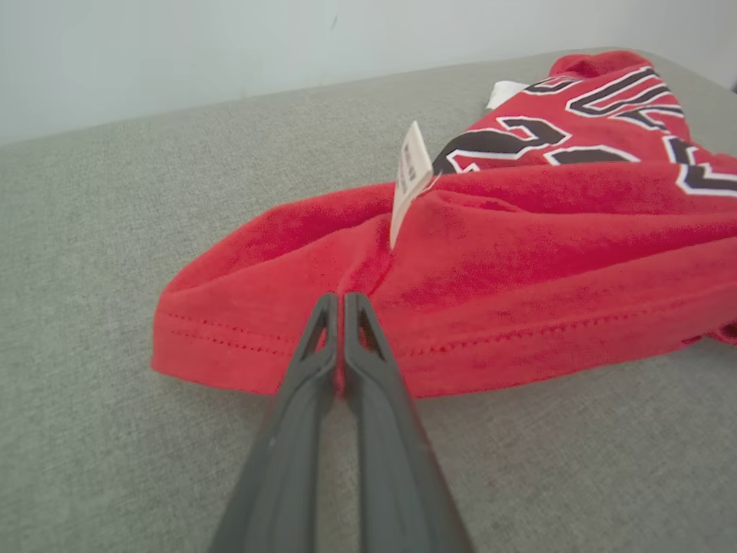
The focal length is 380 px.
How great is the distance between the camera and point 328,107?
0.27 metres

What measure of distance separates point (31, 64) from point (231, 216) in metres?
0.32

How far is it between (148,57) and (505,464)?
44.9 cm

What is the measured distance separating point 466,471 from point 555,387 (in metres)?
0.05

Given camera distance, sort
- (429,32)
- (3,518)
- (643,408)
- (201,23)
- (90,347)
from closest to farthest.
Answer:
(3,518) → (90,347) → (643,408) → (201,23) → (429,32)

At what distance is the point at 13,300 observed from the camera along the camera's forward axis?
0.469 ft

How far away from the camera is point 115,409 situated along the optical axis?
124 millimetres

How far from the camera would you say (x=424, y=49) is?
0.51 m

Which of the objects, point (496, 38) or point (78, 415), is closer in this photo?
point (78, 415)

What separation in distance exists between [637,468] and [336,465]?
11.2 cm

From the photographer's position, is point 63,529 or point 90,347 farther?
point 90,347

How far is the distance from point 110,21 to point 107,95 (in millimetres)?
73

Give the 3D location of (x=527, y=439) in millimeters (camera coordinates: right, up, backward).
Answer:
(57, -59, -142)

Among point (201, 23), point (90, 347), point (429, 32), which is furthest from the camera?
point (429, 32)

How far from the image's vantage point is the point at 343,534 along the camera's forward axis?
0.12m

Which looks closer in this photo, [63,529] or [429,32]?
[63,529]

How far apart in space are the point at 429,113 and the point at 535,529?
9.79 inches

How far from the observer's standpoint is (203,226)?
178mm

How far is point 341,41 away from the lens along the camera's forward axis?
17.41 inches

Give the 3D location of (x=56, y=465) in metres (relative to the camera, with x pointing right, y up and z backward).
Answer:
(-0.101, -0.062, -0.112)

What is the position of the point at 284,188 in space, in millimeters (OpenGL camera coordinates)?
(-46, 48, -202)

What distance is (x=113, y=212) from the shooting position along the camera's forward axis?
0.18 m

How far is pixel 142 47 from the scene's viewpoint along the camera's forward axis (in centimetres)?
34.3
